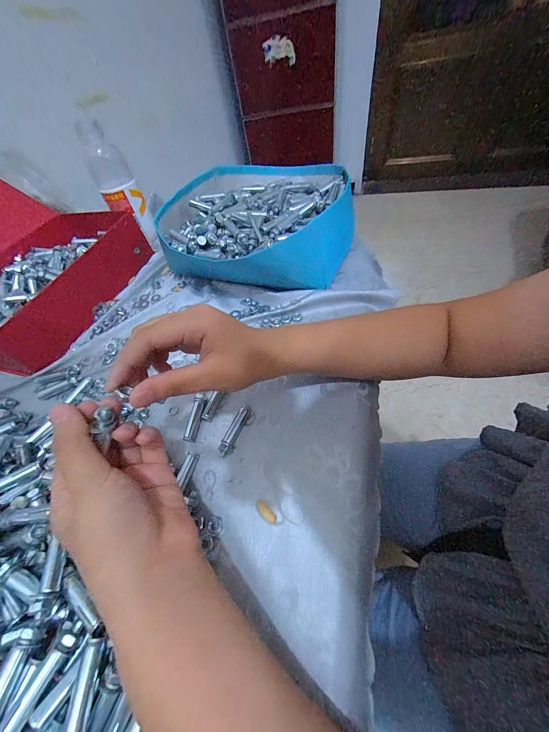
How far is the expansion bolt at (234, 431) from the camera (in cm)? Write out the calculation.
Endpoints: (247, 406), (221, 456)
True size ≈ 5.6 cm
Size in the image = √((247 − 221)² + (456 − 406)²) = 56 px
Focal length ≈ 260 px
Depth = focal length × true size ÷ size in the image = 260 × 5.6 ÷ 56 = 26.0 cm
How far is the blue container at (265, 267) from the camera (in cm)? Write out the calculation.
Endpoints: (154, 227), (355, 223)
True size ≈ 32.5 cm
Size in the image = √((355 − 154)² + (227 − 223)²) = 201 px
Depth = focal length × true size ÷ size in the image = 260 × 32.5 ÷ 201 = 42.0 cm
